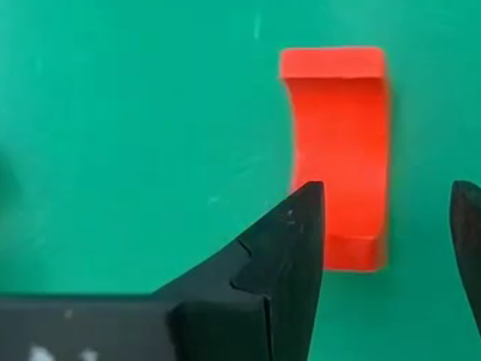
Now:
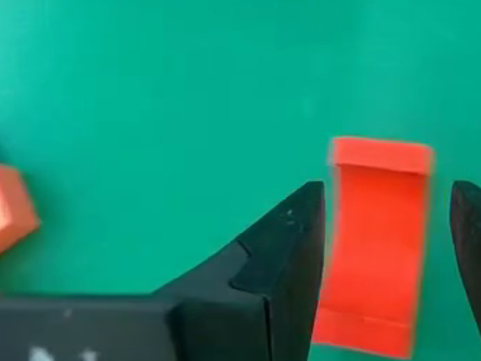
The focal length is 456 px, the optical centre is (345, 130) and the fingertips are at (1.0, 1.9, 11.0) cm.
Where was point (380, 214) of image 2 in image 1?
[334, 123]
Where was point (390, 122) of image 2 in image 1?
[341, 28]
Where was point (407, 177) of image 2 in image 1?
[362, 83]
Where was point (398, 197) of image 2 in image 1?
[355, 104]
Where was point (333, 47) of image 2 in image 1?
out of view
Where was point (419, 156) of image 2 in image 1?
[374, 60]
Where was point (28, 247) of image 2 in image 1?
out of view
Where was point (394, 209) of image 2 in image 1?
[349, 117]
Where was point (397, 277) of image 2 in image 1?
[360, 189]
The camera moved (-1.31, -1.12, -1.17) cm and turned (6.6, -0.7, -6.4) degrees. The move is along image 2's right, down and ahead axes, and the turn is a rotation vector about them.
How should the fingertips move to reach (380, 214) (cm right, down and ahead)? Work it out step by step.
Match in image 1: (334, 123)
Lens distortion: small
Corrected for the turn = (334, 123) rotated by (-6.6, 0.7, 6.4) degrees = (337, 175)
Parallax in x = 337 - 380 = -43 px
Pixels from centre = 337 - 345 = -8 px
Depth = (focal length * move right - pixels from centre * move ahead) / parallax = (456 * (-1.31) - (-8) * (-1.17)) / (-43) = (-597.36 - 9.36) / (-43) = -606.72 / (-43) = 14.1 cm
Right of the camera = (x - centre x) * depth / focal length = (380 - 345) * 14.1 / 456 = 1.1 cm
Down from the camera = (y - centre y) * depth / focal length = (214 - 130) * 14.1 / 456 = 2.6 cm
From the fingertips = (right, down, depth) - fingertips = (1.1, 2.6, 14.1) - (1.0, 1.9, 11.0) = (0.1, 0.7, 3.1) cm
If I closed now, would that point be between the fingertips? no
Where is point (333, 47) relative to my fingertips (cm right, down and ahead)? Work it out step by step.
Match in image 1: out of view, so can't triangulate
Estimated depth: about 18.5 cm
Right of the camera = (x - centre x) * depth / focal length = (333 - 345) * 18.5 / 456 = -0.5 cm
Down from the camera = (y - centre y) * depth / focal length = (47 - 130) * 18.5 / 456 = -3.4 cm
From the fingertips = (right, down, depth) - fingertips = (-0.5, -3.4, 18.5) - (1.0, 1.9, 11.0) = (-1.5, -5.3, 7.5) cm
If I closed now, would that point be between the fingertips? no
